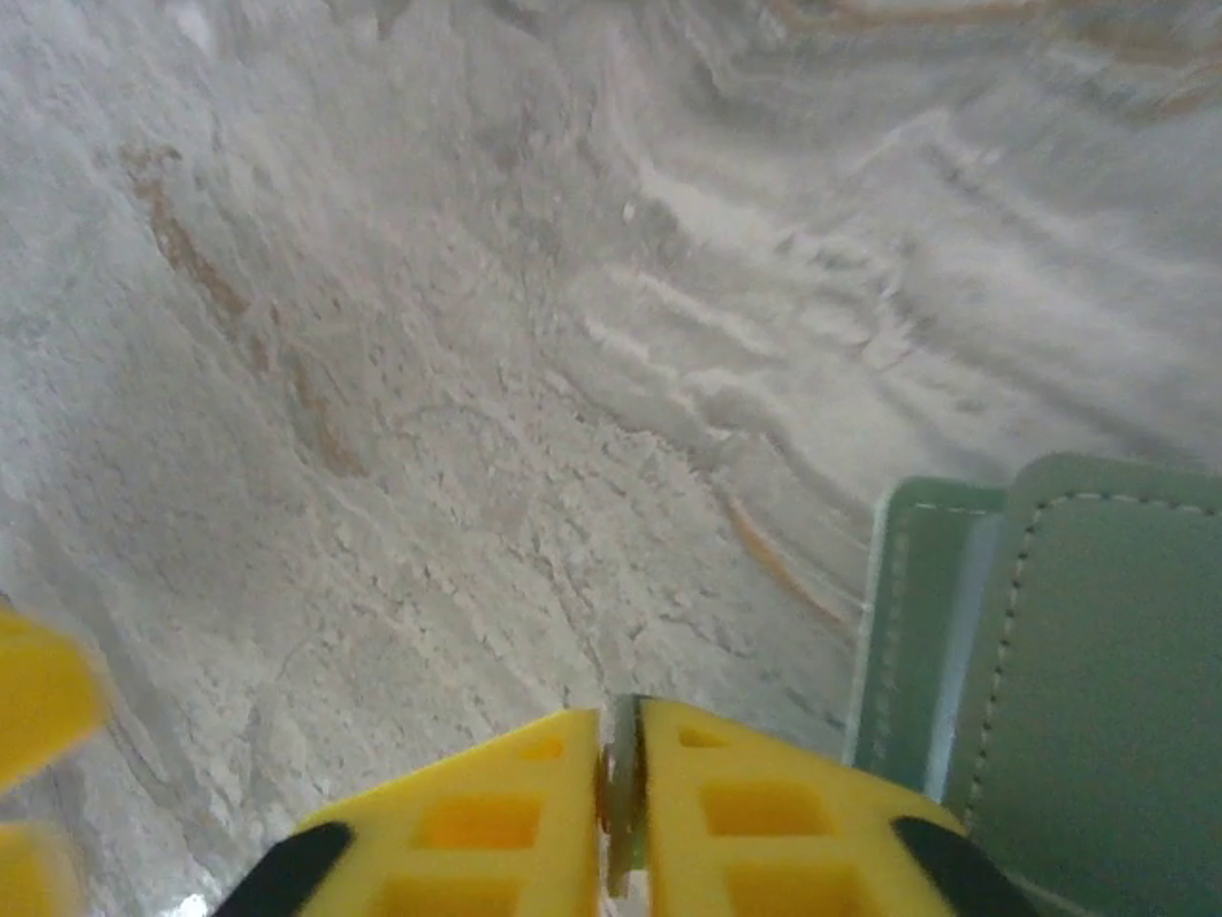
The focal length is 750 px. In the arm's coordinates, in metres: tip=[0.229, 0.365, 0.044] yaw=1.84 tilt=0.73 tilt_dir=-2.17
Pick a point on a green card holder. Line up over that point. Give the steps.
Green card holder: pixel (1041, 667)
Where the gripper would land: (700, 702)
Offset right in the image ≈ 0.047 m
Offset up in the image ≈ 0.011 m
Image right, in the arm's axes = (cos(yaw), sin(yaw)) = (cos(1.84), sin(1.84)) = (-0.266, 0.964)
Image up, in the arm's axes = (-sin(yaw), cos(yaw)) = (-0.964, -0.266)
Move = offset right * image right + offset up * image up = 0.047 * (-0.266, 0.964) + 0.011 * (-0.964, -0.266) = (-0.023, 0.042) m
Goal = tip + move = (0.229, 0.365) + (-0.023, 0.042) = (0.206, 0.407) m
Length of the move = sqrt((-0.023)^2 + 0.042^2) = 0.048 m
Already lined up (within 0.02 m)? 0.048 >= 0.02, so no
